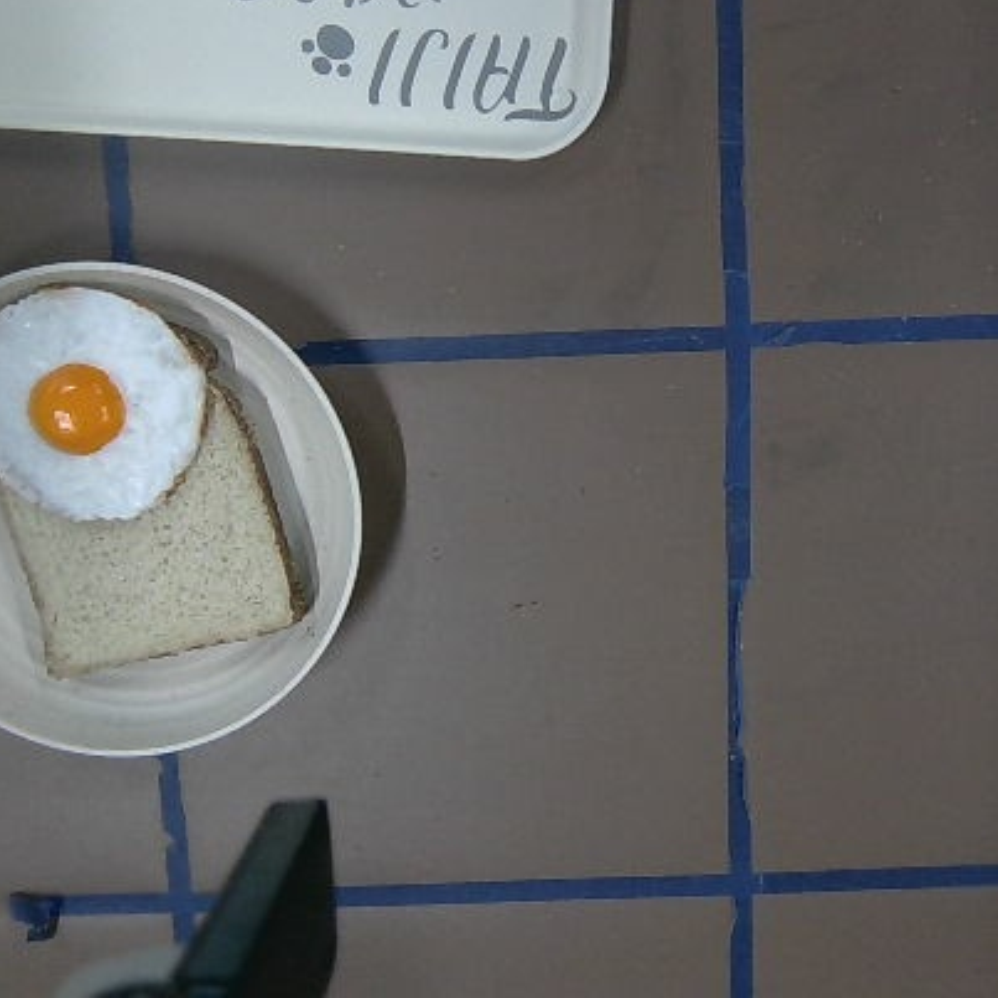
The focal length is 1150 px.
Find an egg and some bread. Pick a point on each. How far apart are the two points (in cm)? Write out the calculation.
Egg: pixel (80, 385), depth ≈ 43.7 cm
Bread: pixel (174, 578), depth ≈ 46.1 cm
Gap across the image ≈ 8.2 cm
Depth gap = 46.1 - 43.7 = 2.4 cm
Total distance = sqrt(gap across the image^2 + depth gap^2) = sqrt(8.2^2 + 2.4^2) = 8.5 cm
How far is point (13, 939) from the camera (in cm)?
50.6
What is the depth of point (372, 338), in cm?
46.6
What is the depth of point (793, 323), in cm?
46.4
